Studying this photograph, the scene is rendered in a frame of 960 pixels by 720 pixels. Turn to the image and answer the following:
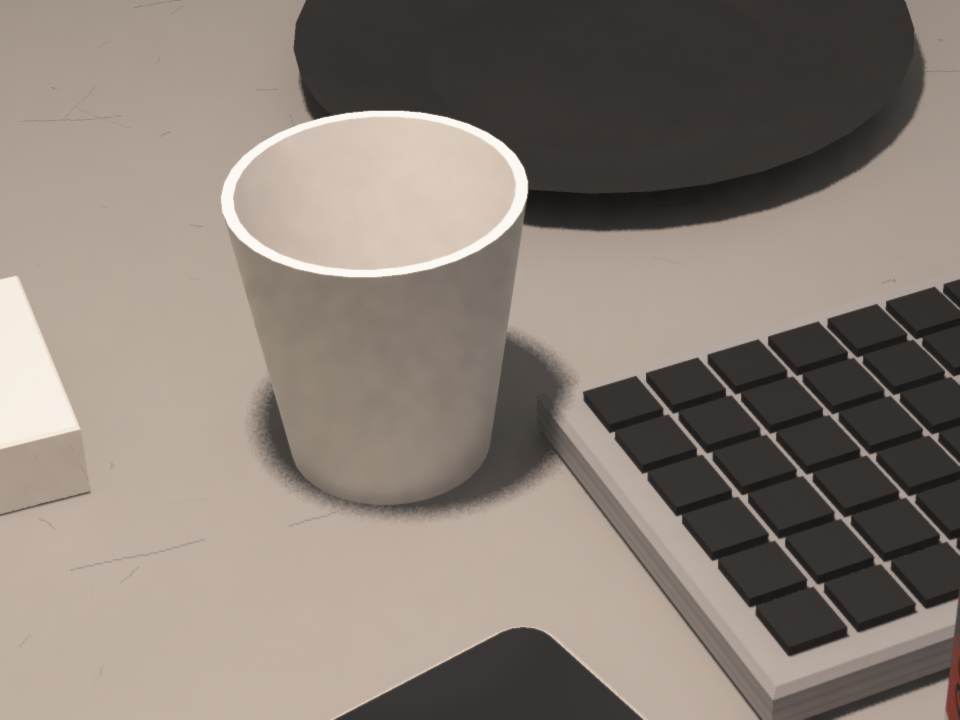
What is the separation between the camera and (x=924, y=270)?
28.89 inches

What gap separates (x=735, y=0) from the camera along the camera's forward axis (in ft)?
2.826

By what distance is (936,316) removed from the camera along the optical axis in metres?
0.686

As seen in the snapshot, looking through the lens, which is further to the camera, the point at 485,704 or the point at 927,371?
the point at 927,371

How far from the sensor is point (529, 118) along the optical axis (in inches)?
31.61

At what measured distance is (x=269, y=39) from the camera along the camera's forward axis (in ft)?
2.817

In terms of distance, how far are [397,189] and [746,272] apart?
126mm

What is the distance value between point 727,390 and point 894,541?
3.00 inches

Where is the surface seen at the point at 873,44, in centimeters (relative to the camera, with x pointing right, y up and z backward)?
(13.1, 10.5, -81.4)

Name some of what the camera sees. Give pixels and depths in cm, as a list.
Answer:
- cup (381, 337): 61.0 cm

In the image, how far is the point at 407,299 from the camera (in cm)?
60.2

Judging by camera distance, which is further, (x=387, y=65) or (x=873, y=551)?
(x=387, y=65)

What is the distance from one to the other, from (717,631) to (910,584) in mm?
49

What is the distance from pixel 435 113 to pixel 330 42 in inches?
2.00

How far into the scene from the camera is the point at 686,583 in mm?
606

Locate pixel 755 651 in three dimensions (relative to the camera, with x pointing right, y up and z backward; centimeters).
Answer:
(6.6, -6.9, -58.4)

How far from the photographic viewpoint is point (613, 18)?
855mm

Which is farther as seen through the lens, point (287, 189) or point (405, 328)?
point (287, 189)
